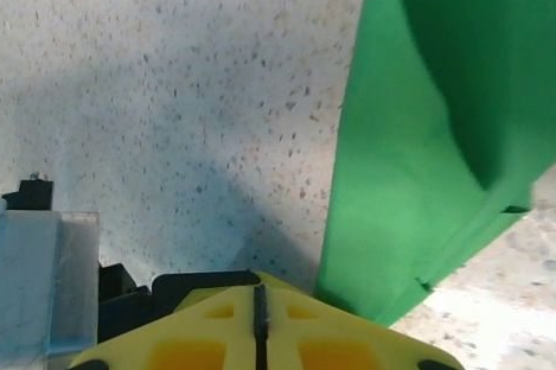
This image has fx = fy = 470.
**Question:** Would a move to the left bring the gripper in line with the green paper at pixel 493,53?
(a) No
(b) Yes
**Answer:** a

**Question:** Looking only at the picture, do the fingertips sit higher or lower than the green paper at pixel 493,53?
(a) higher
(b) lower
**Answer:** b

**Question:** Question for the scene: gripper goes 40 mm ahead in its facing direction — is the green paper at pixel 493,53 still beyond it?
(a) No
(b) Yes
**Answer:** b

